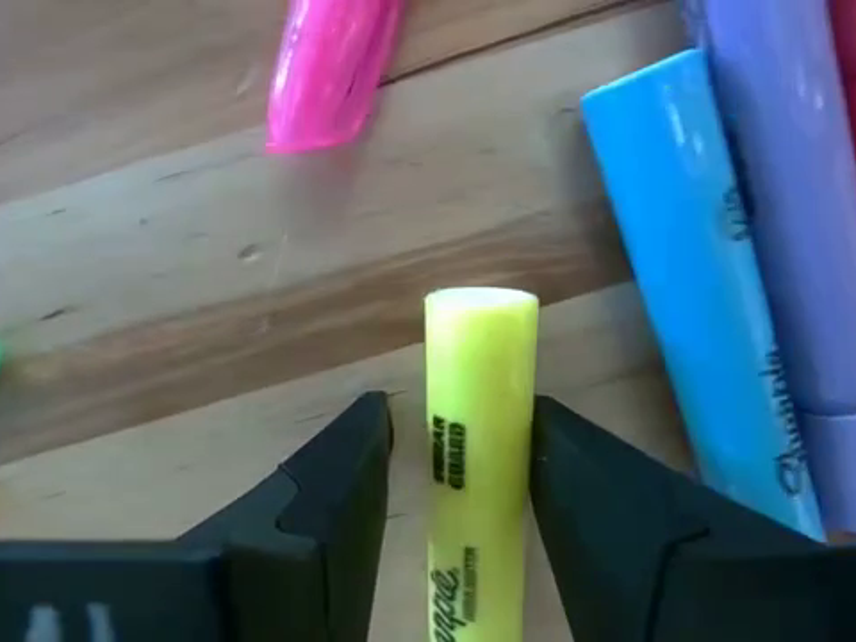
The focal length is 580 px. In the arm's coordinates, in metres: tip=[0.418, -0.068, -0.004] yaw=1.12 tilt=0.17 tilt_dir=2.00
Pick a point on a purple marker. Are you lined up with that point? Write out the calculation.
Purple marker: at (767, 36)
Spot straight below the gripper: (466, 428)
Offset right in the picture ~ 0.030 m
Offset up in the picture ~ 0.061 m
Picture right, in the arm's axes = (cos(yaw), sin(yaw)) = (cos(1.12), sin(1.12)) = (0.436, 0.900)
Picture up, in the arm's axes = (-sin(yaw), cos(yaw)) = (-0.900, 0.436)
Move = offset right * picture right + offset up * picture up = 0.030 * (0.436, 0.900) + 0.061 * (-0.900, 0.436) = (-0.042, 0.054) m
Target = tip + move = (0.418, -0.068) + (-0.042, 0.054) = (0.376, -0.014) m
Length of the move = sqrt((-0.042)**2 + 0.054**2) = 0.068 m
Lined up (within 0.02 m)? 0.068 >= 0.02, so no
